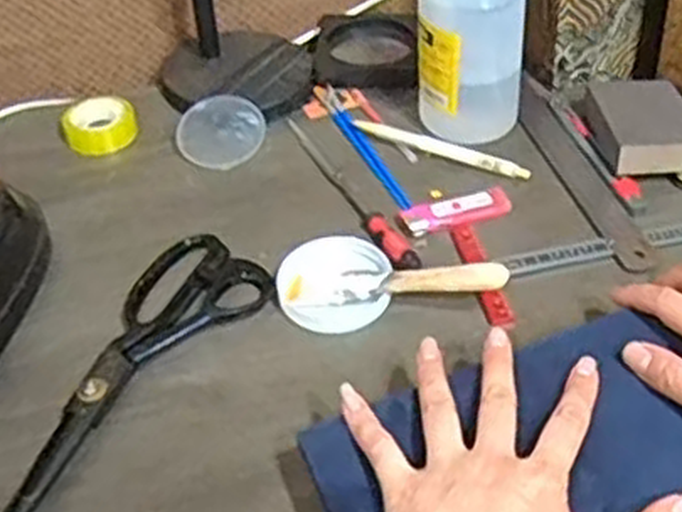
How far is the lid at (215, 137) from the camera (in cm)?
71.3
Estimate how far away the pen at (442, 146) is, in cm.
71.0
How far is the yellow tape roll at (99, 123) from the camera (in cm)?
71.9
